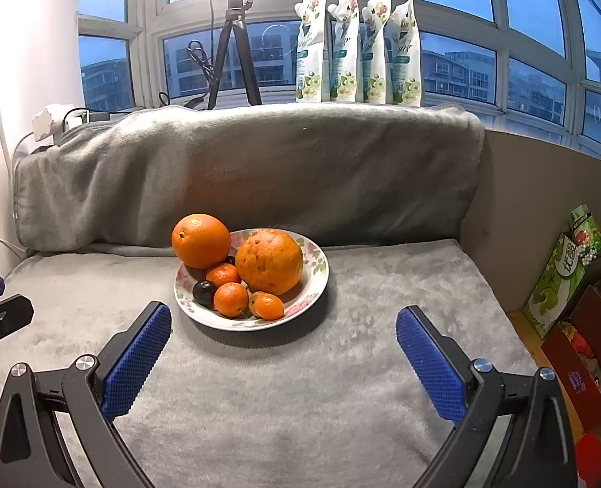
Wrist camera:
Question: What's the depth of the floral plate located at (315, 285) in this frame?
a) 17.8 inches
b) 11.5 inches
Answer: b) 11.5 inches

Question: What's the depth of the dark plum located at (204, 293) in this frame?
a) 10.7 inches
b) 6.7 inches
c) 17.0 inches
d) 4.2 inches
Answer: a) 10.7 inches

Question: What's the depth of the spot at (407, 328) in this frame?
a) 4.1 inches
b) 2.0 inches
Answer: a) 4.1 inches

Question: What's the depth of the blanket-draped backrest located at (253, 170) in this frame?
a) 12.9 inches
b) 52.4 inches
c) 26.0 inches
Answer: a) 12.9 inches

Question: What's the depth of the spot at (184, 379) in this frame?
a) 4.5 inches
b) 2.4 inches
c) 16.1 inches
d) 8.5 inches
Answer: d) 8.5 inches

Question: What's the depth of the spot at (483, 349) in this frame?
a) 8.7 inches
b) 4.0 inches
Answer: a) 8.7 inches

